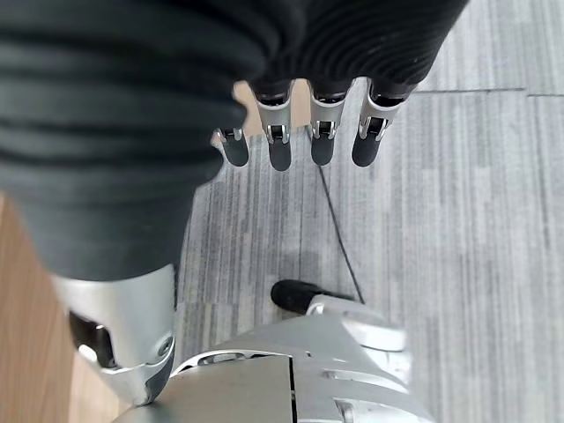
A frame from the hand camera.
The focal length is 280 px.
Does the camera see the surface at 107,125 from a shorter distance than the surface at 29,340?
Yes.
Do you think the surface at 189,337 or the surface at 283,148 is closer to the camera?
Between the surface at 189,337 and the surface at 283,148, the one that comes first in depth is the surface at 283,148.
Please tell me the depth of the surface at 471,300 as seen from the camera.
The surface at 471,300 lies at roughly 50.1cm from the camera.
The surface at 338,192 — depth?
From the viewpoint of this photo, the surface at 338,192 is 55.4cm away.
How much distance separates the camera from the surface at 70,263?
The surface at 70,263 has a depth from the camera of 6.1cm.
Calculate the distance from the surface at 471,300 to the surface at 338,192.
As the crow flies, the surface at 471,300 to the surface at 338,192 is 30.7cm.
